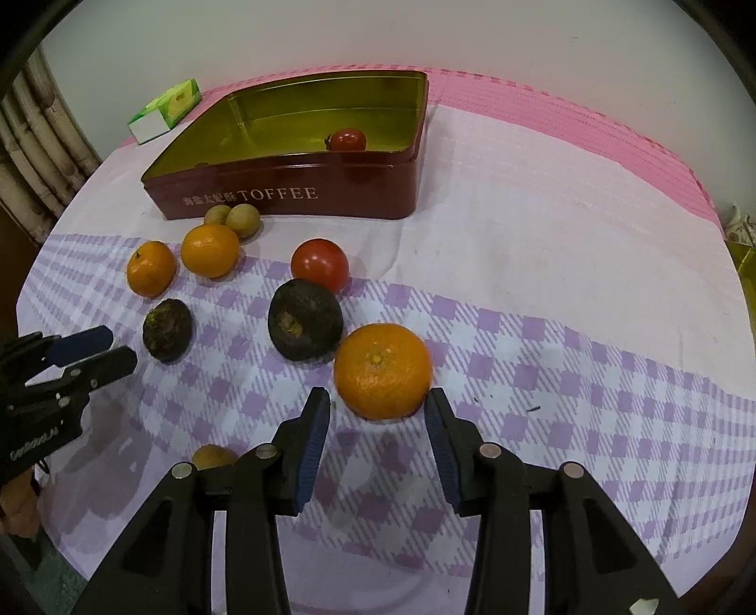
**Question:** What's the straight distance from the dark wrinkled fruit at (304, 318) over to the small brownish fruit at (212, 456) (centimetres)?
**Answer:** 8.1 centimetres

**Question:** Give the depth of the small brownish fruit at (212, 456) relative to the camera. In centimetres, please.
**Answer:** 11.2 centimetres

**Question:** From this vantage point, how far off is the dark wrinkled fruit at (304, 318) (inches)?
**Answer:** 5.1 inches

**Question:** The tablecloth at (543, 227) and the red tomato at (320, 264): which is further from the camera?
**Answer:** the tablecloth

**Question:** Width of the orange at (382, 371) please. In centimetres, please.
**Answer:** 4.2 centimetres

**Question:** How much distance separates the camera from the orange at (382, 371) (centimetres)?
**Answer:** 11.4 centimetres

